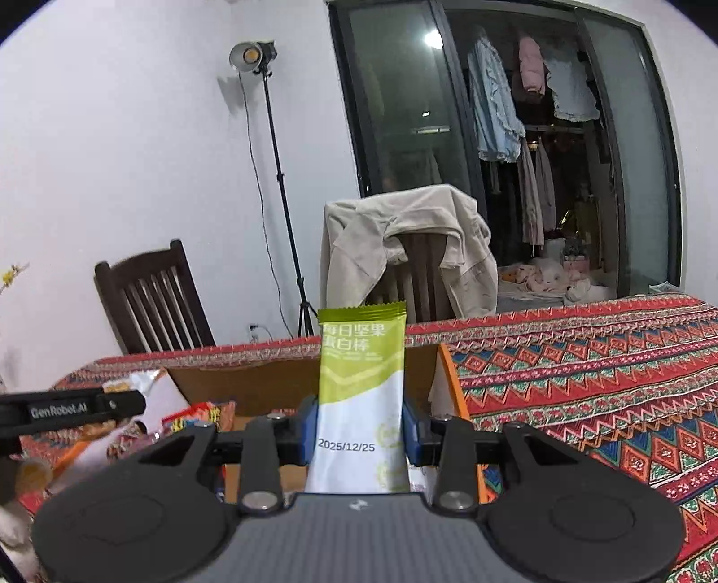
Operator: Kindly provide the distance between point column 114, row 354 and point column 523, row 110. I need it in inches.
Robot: ~125 in
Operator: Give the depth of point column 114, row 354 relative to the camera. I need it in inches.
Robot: ~29 in
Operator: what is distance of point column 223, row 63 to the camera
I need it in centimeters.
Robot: ~130 cm
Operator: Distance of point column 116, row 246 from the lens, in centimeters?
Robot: ~76 cm
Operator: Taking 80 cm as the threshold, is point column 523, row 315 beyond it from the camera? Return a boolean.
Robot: False
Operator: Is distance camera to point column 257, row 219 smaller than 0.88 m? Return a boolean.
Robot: False
